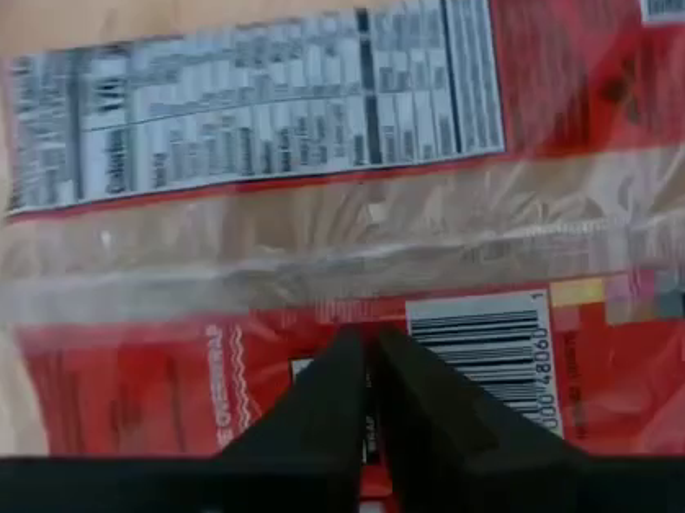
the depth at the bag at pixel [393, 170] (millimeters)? It's about 110 mm away.
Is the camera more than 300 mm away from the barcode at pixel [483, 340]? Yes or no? no
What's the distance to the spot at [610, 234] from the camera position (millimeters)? Close to 106 mm.
